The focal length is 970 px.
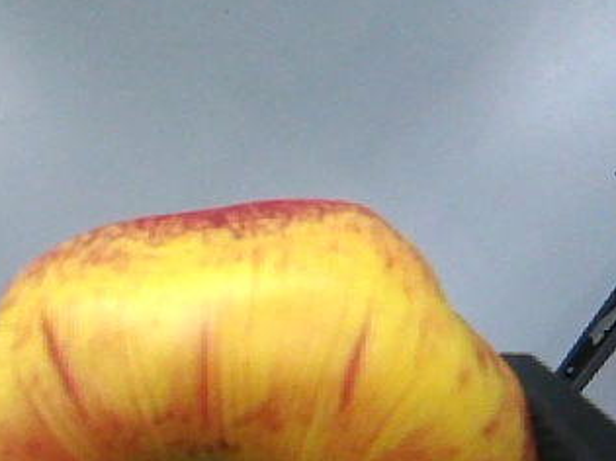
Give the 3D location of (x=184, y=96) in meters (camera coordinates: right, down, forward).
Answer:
(-0.170, -0.188, 1.331)

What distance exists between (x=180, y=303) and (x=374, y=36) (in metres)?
1.289

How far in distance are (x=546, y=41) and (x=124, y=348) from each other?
131.0 cm

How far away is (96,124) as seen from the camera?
1.323m

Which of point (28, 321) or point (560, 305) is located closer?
point (28, 321)

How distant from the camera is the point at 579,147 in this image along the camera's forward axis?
126.5 centimetres

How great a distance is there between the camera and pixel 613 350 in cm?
57.4

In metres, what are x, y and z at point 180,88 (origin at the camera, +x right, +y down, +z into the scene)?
(-0.176, -0.200, 1.335)

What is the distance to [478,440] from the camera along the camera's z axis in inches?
3.69

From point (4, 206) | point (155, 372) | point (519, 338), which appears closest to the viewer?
point (155, 372)

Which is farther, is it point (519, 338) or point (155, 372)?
point (519, 338)

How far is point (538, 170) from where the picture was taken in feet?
4.120

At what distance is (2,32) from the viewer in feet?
4.551

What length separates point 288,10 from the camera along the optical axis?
1371mm

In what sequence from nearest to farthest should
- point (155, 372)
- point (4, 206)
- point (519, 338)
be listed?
point (155, 372), point (519, 338), point (4, 206)

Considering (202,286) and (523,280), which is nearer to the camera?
(202,286)

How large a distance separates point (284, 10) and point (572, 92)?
0.411 m

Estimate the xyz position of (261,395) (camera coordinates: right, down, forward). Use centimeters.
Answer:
(-0.4, 1.5, 8.9)

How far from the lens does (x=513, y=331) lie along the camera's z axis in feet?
3.903

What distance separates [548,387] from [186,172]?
1.202 meters

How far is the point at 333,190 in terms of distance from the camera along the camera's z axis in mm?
1269

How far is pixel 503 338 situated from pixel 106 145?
581 millimetres
